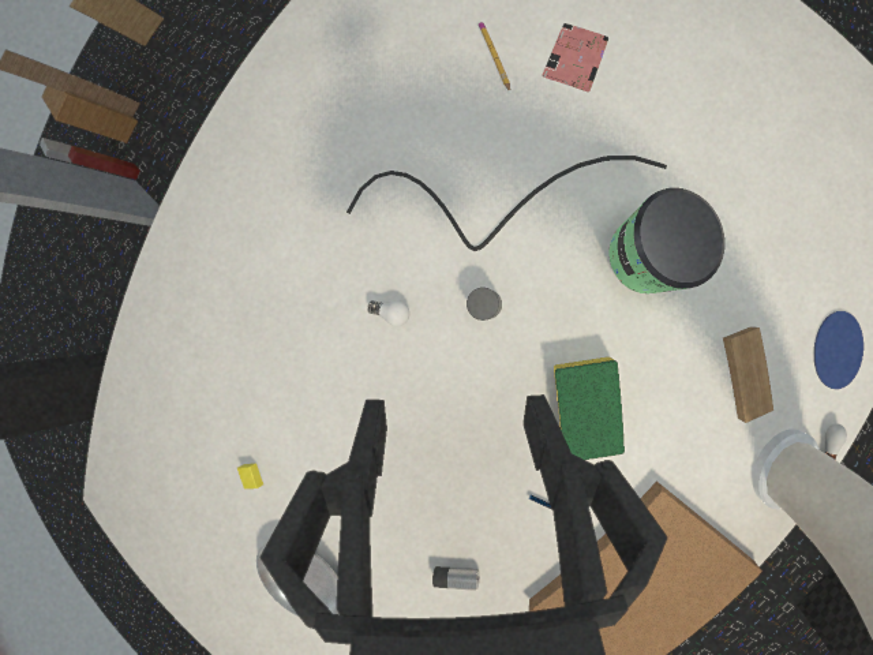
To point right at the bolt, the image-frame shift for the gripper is down.
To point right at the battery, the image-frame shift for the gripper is down.
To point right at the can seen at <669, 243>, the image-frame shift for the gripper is up.
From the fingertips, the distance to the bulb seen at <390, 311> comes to 214 millimeters.
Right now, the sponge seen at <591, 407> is 200 millimeters from the gripper tips.
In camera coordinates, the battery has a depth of 385 millimeters.
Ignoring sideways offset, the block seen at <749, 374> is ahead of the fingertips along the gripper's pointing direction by 100 millimeters.
